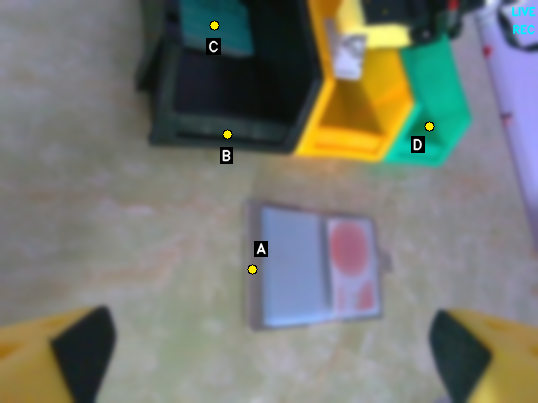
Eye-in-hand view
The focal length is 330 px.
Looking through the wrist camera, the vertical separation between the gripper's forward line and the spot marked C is 67 mm up.
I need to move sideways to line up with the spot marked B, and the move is 35 mm left.
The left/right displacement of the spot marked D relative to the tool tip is 190 mm right.
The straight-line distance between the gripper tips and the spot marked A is 169 mm.
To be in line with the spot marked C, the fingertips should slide 54 mm left.
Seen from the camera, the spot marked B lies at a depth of 240 mm.
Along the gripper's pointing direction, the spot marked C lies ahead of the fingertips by 257 mm.
